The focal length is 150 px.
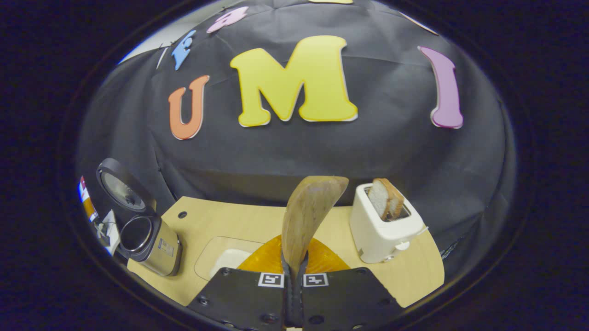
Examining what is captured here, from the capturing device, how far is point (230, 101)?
40.2cm

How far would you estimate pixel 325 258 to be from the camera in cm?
9.3

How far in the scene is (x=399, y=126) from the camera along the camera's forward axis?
0.28 m

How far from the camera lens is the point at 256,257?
0.305 feet

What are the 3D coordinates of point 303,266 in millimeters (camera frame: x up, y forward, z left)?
(-65, 83, -8)

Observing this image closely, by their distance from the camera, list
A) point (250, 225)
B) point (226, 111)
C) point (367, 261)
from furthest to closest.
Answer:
point (250, 225), point (226, 111), point (367, 261)

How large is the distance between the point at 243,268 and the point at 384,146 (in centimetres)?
39.5

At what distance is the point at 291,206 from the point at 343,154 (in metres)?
0.33

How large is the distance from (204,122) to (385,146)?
604 mm

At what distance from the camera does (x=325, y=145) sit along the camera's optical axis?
1.245ft

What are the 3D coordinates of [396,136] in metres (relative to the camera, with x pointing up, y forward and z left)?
(0.120, 0.294, -0.260)

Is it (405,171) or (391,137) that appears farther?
(405,171)

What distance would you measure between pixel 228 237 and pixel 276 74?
57.5 centimetres

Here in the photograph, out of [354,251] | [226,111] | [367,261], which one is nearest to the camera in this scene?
[367,261]

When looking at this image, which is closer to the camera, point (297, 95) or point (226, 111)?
point (297, 95)

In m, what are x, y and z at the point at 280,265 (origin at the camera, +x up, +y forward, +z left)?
(-0.064, 0.084, 0.008)

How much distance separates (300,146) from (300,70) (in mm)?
241

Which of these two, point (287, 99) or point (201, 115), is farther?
point (201, 115)

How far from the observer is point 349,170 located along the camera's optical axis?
39.6 cm

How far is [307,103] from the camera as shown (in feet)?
1.09

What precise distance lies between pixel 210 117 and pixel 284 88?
0.994 ft

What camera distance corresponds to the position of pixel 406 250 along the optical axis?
0.914 feet

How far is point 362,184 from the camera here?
41.0 cm
